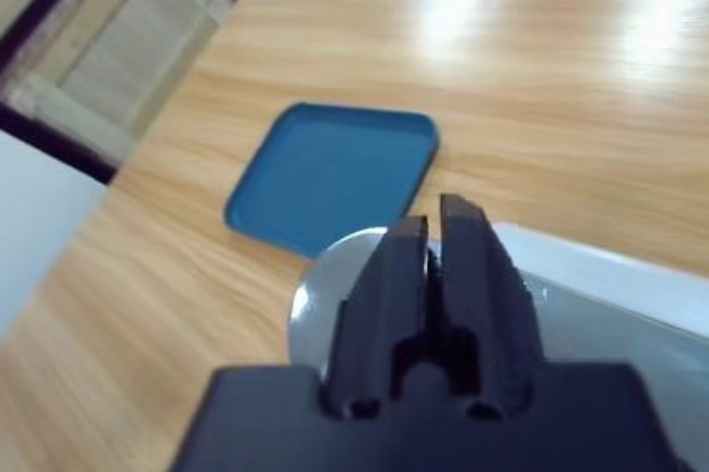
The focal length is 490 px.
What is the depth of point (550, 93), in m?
0.379
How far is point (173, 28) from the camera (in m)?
0.927
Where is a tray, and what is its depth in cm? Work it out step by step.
Location: (333, 173)
Endpoints: (296, 251), (363, 109)
Span in pixels = sqrt((363 - 296)^2 + (251 - 109)^2) = 157 px
True span ≈ 15.0 cm
Depth = focal length * true span / span in pixels = 490 * 15.0 / 157 = 46.8 cm
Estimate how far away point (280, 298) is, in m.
0.437
